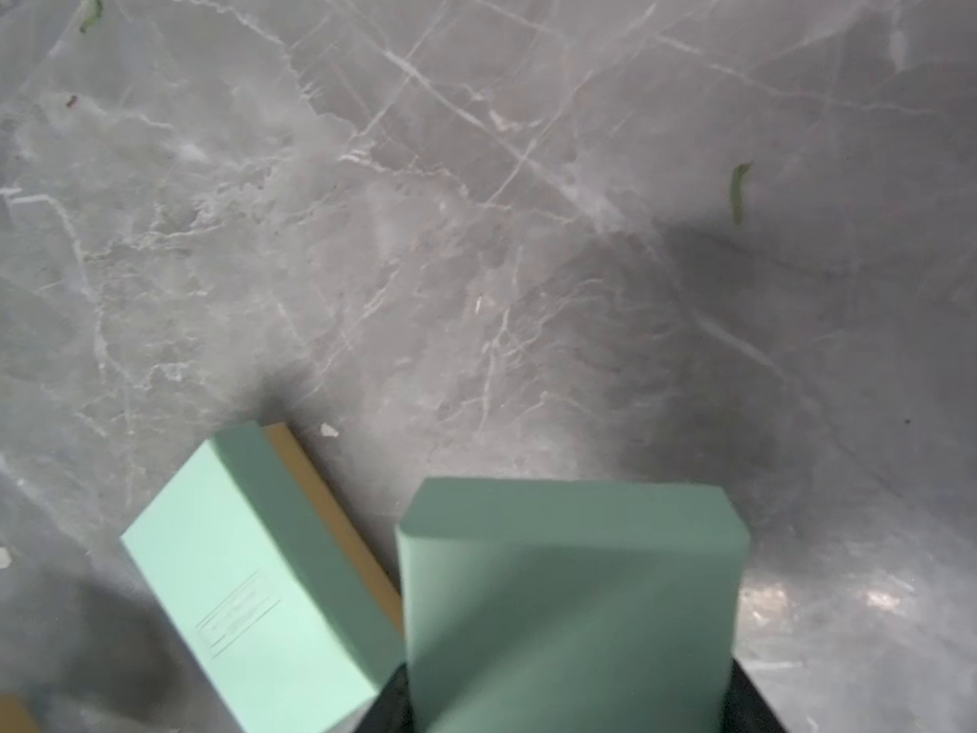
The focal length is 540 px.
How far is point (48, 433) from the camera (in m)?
0.20
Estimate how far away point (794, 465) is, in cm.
13.0
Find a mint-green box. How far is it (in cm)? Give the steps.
Location: (570, 586)
Edges: (408, 676), (729, 676)
Span in pixels = 729 - 408 = 321 px
Physical span: about 4.9 cm
Distance = focal length * physical span / span in pixels = 540 * 4.9 / 321 = 8.2 cm
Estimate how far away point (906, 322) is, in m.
0.12
